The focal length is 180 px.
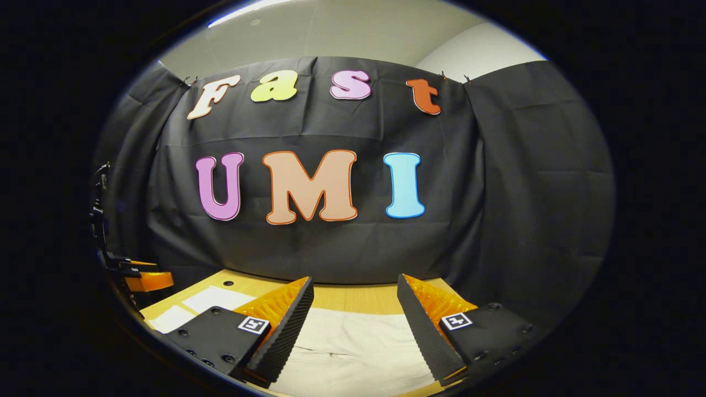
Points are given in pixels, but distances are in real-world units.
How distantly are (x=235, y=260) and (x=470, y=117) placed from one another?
141.1cm

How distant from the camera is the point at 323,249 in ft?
2.046

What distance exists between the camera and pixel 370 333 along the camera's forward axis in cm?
36.0

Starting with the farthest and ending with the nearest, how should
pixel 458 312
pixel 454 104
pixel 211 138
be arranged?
pixel 454 104 > pixel 211 138 > pixel 458 312

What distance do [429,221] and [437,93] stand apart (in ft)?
2.683

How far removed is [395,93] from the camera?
2.281ft

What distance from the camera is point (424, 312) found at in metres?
0.083

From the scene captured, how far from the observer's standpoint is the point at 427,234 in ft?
2.124

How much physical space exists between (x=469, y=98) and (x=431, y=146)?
556mm

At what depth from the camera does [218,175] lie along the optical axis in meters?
0.550

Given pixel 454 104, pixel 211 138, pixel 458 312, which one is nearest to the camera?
pixel 458 312

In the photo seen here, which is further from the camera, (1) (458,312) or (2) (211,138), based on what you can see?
(2) (211,138)

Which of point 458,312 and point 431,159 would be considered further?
point 431,159

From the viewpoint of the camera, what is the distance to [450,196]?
680 millimetres

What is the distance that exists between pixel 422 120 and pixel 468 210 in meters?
0.522

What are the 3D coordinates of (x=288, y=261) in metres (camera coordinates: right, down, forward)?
(-0.255, 0.257, 0.623)

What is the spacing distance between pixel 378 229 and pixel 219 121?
2.960 feet

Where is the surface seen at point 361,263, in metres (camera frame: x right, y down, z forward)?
(0.028, 0.263, 0.637)

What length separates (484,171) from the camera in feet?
2.279

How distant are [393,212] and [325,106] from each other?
1.885 feet

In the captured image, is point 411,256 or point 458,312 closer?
point 458,312

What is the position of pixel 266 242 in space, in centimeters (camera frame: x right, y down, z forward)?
(-33.5, 17.0, 59.9)

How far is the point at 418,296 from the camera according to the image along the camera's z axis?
0.104 metres
